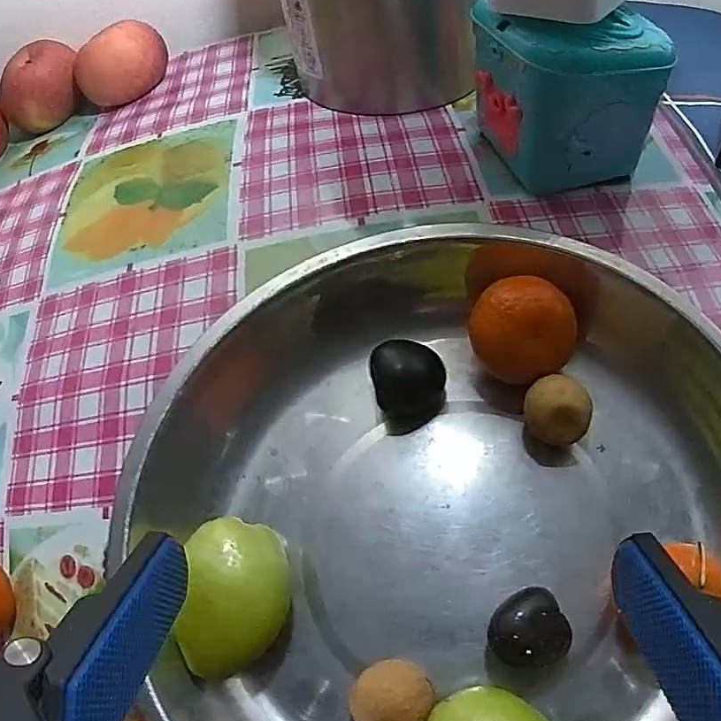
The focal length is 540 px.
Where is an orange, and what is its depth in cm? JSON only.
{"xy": [523, 327], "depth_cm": 18.4}
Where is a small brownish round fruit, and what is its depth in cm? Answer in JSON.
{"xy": [390, 699], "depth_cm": 14.3}
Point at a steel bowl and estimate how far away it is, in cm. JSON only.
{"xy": [410, 531], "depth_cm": 18.8}
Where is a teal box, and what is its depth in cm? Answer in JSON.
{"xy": [567, 100], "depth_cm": 19.9}
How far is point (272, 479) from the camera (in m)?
0.199
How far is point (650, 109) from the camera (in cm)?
21.2
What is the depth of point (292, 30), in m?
0.270
